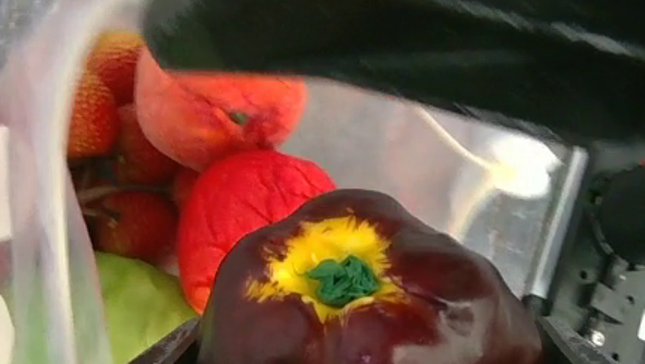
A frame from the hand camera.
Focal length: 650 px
Measured from the camera, the closer of the point at (182, 126) and the point at (644, 199) is the point at (182, 126).
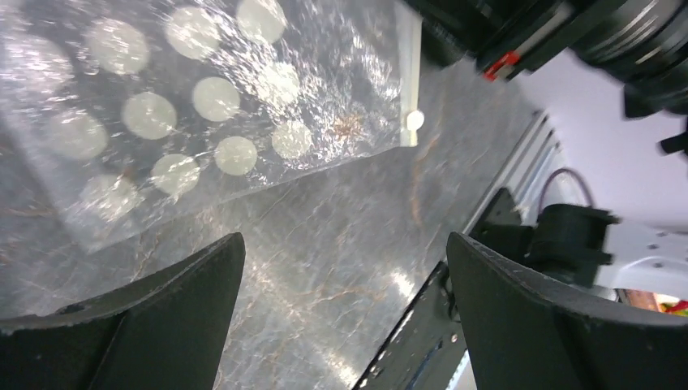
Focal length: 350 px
Measured from the camera, the closer of the point at (514, 359) and the point at (22, 27) is the point at (514, 359).
